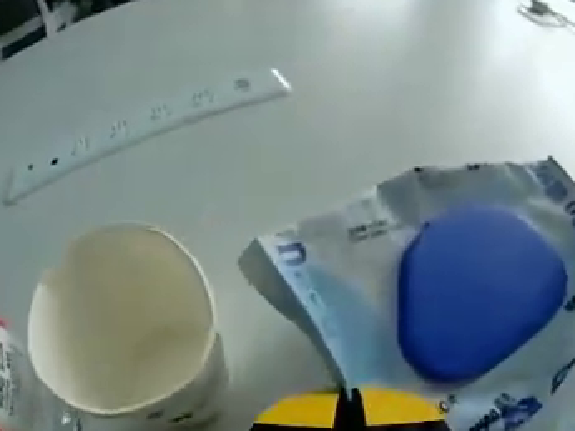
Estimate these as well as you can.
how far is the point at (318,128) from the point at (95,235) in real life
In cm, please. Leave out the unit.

20.2

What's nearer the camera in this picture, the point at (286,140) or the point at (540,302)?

point at (540,302)

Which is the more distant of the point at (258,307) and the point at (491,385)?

point at (258,307)

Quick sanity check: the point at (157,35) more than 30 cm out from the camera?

yep

